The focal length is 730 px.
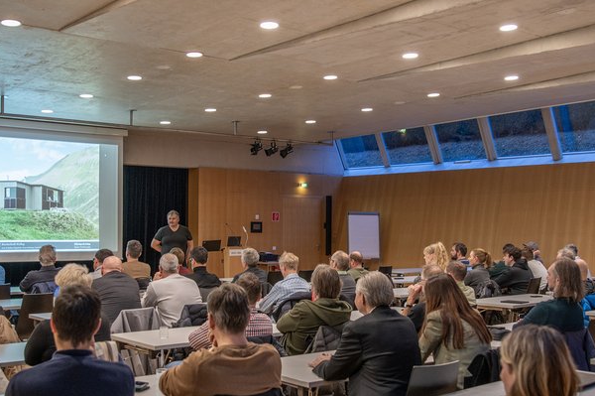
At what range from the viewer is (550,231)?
45.0 feet

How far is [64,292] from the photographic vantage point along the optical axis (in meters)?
2.69

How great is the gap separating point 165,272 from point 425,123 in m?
8.83

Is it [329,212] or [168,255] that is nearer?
[168,255]

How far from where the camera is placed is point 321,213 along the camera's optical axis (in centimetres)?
1803

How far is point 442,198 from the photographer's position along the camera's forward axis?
51.4ft

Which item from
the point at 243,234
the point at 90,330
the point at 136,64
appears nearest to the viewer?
the point at 90,330

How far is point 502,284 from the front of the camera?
9.68 m

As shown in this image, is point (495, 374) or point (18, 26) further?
point (18, 26)

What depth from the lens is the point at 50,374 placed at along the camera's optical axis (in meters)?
2.45

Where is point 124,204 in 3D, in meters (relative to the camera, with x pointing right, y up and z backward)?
(-3.62, -0.15, -15.28)

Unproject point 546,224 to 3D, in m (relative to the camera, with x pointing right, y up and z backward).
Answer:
(4.72, -0.51, -13.81)

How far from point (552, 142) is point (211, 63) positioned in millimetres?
7591

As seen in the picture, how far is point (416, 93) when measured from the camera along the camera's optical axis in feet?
36.4

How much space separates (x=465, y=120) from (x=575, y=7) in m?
8.27

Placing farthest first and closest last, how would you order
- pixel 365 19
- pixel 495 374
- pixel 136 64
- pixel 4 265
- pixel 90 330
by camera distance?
pixel 4 265 → pixel 136 64 → pixel 365 19 → pixel 495 374 → pixel 90 330

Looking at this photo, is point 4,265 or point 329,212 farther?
point 329,212

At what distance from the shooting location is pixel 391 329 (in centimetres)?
383

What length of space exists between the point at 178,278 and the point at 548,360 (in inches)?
189

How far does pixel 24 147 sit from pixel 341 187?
7953mm

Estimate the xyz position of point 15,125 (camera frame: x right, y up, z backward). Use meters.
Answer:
(-4.98, 1.27, -12.98)

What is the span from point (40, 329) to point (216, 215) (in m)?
12.2

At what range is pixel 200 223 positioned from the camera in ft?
51.6
